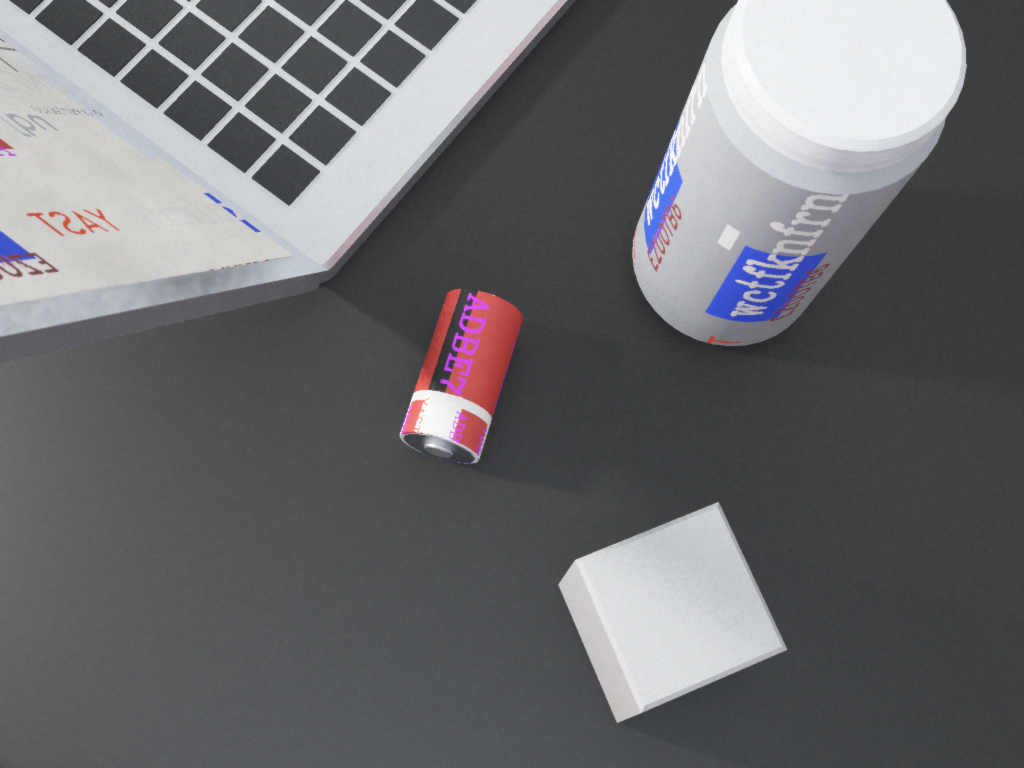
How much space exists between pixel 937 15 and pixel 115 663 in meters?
0.294

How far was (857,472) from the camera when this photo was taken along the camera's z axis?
43.7cm

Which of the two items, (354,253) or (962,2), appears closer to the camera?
(354,253)

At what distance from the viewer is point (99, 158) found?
0.395 meters

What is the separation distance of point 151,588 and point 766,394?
20.8 centimetres

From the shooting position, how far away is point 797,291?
398 mm

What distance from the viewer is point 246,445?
423mm

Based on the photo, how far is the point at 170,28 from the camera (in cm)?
45.3

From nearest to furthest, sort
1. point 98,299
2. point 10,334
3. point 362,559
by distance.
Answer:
point 10,334 → point 98,299 → point 362,559

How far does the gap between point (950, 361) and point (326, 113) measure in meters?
0.228

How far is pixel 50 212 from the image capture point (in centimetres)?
33.9

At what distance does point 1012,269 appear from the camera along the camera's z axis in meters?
0.464

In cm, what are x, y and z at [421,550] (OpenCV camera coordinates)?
(-2.9, 5.2, 41.7)

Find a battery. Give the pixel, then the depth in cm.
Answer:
[462,376], 40.9 cm

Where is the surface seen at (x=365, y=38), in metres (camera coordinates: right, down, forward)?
(-0.051, -0.119, 0.457)

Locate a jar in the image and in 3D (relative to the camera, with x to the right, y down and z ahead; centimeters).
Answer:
(791, 156), at (6.9, -5.6, 32.5)

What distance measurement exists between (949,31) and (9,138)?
251 mm

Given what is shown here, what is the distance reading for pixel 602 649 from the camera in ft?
1.261

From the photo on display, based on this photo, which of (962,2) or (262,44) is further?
(962,2)
